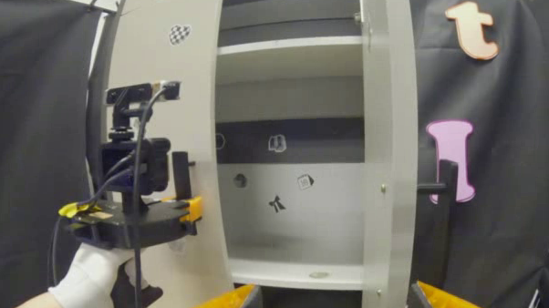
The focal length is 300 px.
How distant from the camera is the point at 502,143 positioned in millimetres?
699

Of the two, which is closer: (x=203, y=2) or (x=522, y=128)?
(x=203, y=2)

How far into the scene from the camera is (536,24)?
639 millimetres

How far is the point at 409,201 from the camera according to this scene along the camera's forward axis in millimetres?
156

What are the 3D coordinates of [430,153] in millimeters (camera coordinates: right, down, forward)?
(437, -14, 768)

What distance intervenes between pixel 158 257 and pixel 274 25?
64.9 cm

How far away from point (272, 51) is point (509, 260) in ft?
3.11

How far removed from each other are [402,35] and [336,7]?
1.680 ft

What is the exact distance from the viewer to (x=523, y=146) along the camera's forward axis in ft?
2.22

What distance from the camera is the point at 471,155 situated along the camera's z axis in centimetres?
72.2

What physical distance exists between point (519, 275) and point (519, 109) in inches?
24.41

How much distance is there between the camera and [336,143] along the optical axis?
2.427ft

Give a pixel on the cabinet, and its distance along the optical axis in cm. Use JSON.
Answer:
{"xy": [258, 116], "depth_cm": 78.5}

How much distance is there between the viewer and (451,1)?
72.8 cm

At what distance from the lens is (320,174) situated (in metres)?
0.76

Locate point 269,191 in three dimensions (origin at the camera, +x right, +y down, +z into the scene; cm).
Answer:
(-1.4, 11.4, 81.1)
